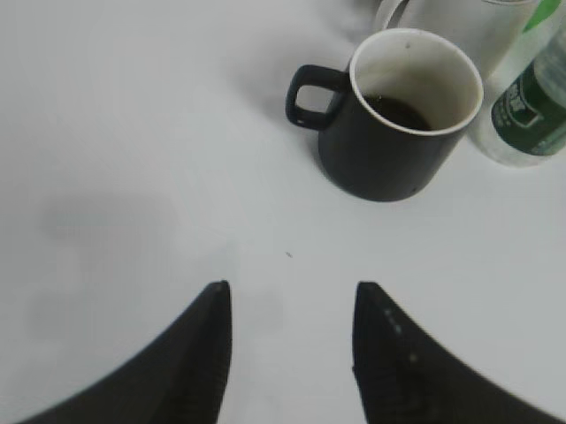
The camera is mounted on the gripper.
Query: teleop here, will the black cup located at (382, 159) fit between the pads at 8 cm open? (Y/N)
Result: N
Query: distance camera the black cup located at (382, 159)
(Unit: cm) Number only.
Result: 27.0
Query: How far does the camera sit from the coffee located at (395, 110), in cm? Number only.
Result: 32.1
